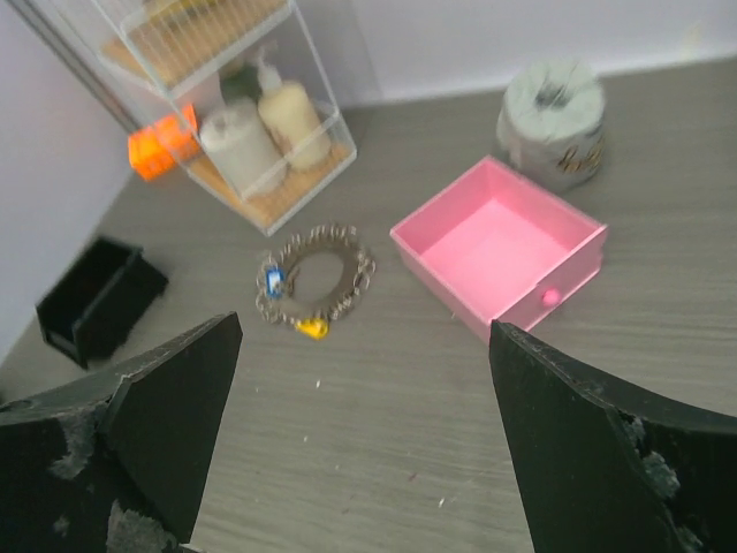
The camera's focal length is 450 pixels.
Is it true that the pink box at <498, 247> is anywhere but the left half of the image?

yes

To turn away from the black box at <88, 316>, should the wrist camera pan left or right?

right

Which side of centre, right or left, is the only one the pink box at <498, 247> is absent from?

left

